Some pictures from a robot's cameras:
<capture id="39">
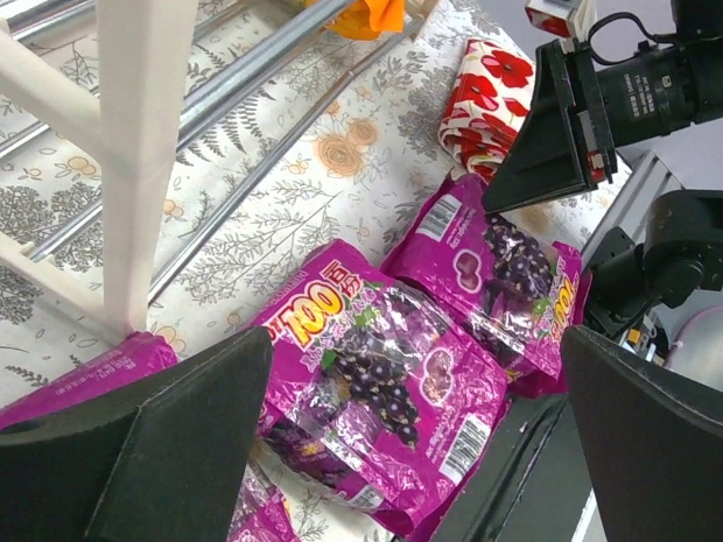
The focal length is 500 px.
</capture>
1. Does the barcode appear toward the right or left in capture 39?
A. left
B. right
B
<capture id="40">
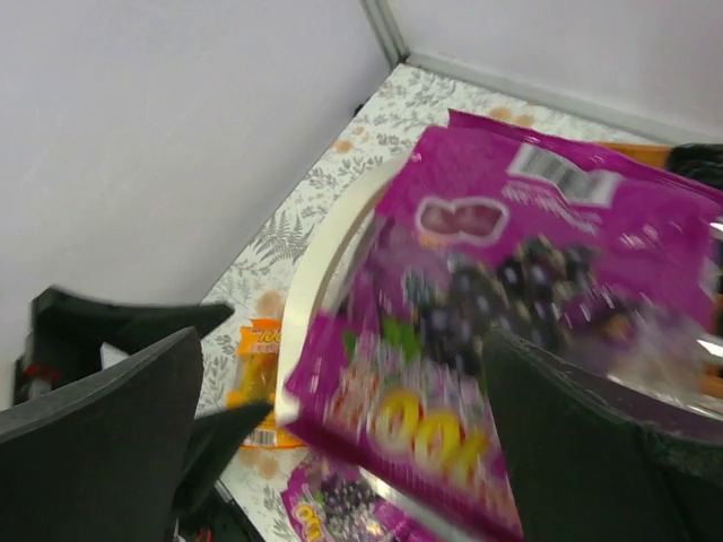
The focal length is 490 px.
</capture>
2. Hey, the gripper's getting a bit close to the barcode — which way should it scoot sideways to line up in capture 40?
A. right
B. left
A
